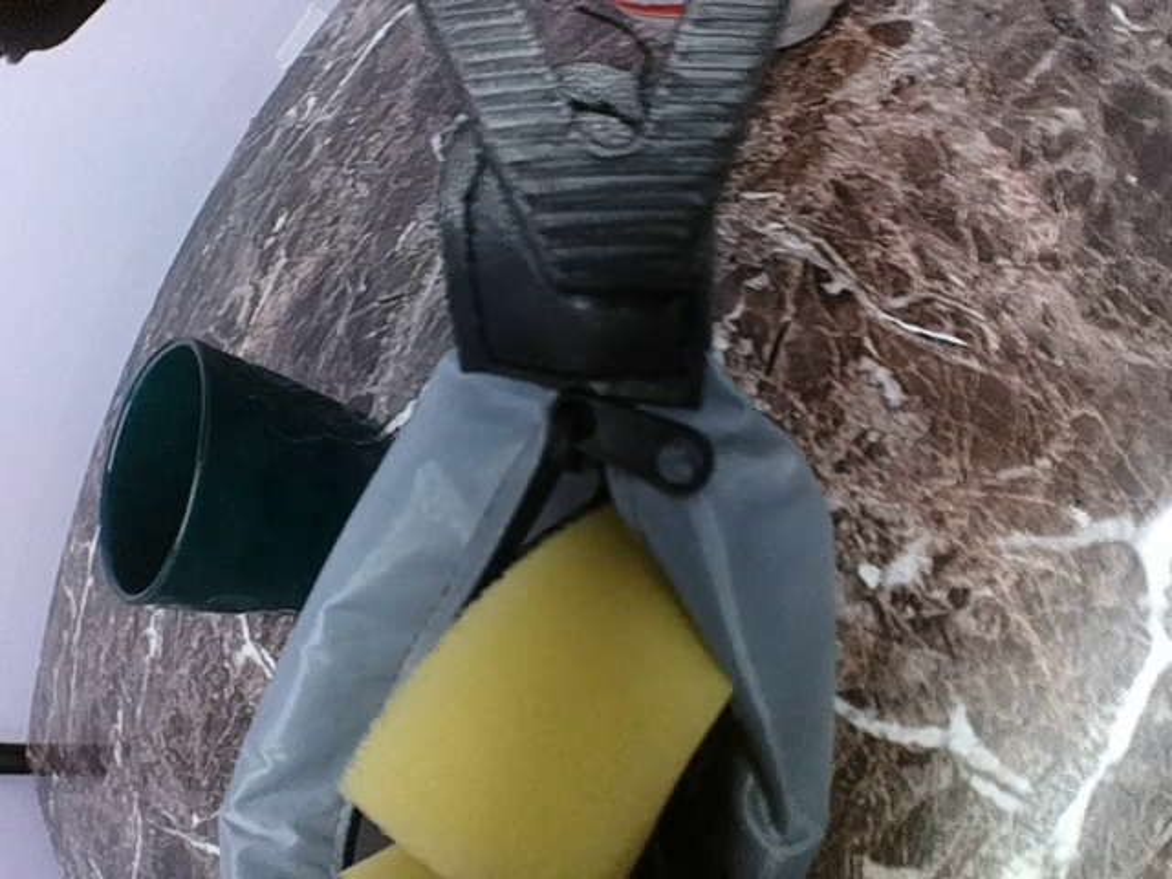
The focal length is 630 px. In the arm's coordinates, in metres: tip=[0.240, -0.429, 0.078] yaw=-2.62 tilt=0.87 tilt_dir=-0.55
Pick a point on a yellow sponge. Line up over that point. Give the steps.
Yellow sponge: pixel (531, 751)
Where the gripper would land: (713, 721)
Error right in the image ≈ 0.016 m (measured in the arm's xy plane; from this camera angle, the point appears left of the landing spot)
Error up in the image ≈ 0.012 m (measured in the arm's xy plane; from this camera angle, the point appears below the landing spot)
Image right, in the arm's axes = (cos(yaw), sin(yaw)) = (cos(-2.62), sin(-2.62)) = (-0.867, -0.498)
Image up, in the arm's axes = (-sin(yaw), cos(yaw)) = (0.498, -0.867)
Move = error right * image right + error up * image up = 0.016 * (-0.867, -0.498) + 0.012 * (0.498, -0.867) = (-0.008, -0.018) m
Target = tip + move = (0.240, -0.429) + (-0.008, -0.018) = (0.232, -0.447) m
Distance to move = sqrt((-0.008)^2 + (-0.018)^2) = 0.01970 m
Lined up before moving (within 0.02 m)? 0.01970 < 0.02, so yes
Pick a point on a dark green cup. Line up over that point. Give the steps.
Dark green cup: pixel (238, 471)
Where the gripper would land: (713, 721)
Error right in the image ≈ -0.104 m
Error up in the image ≈ 0.066 m
Image right, in the arm's axes = (cos(yaw), sin(yaw)) = (cos(-2.62), sin(-2.62)) = (-0.867, -0.498)
Image up, in the arm's axes = (-sin(yaw), cos(yaw)) = (0.498, -0.867)
Move = error right * image right + error up * image up = -0.104 * (-0.867, -0.498) + 0.066 * (0.498, -0.867) = (0.123, -0.005) m
Target = tip + move = (0.240, -0.429) + (0.123, -0.005) = (0.363, -0.434) m
Distance to move = sqrt(0.123^2 + (-0.005)^2) = 0.123 m
Lined up before moving (within 0.02 m)? 0.123 >= 0.02, so no
